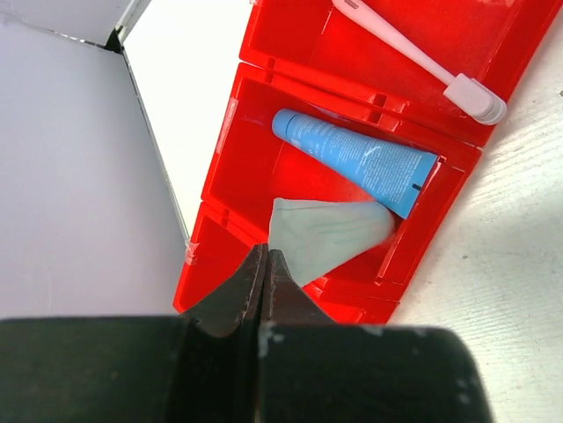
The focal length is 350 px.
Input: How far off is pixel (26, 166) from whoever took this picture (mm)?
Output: It's about 392 mm away.
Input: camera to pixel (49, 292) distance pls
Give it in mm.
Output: Approximately 362 mm.
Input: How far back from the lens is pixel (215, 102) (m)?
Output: 0.392 m.
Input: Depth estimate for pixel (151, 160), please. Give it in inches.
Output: It's about 20.6 in away.
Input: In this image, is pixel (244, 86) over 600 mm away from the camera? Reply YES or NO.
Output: NO.
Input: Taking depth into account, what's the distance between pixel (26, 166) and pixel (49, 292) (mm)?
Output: Roughly 147 mm.
